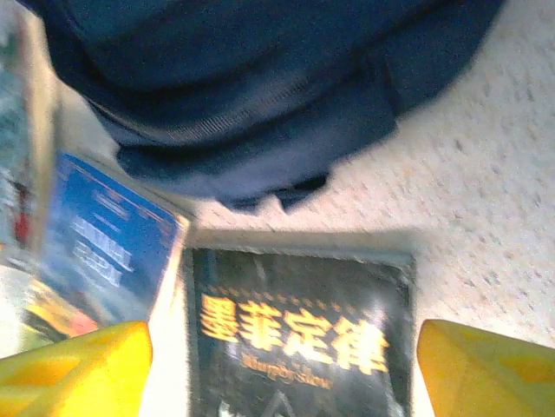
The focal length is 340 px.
Looking at the gripper, you'd find the backpack at pixel (x=230, y=102) off to the left in this shot.
The way the backpack at pixel (x=230, y=102) must go, vertically in the frame, to land at the cover at pixel (x=303, y=334) is down.
From the camera's view, the hand is located, with respect to the cover at pixel (x=303, y=334), on the left.
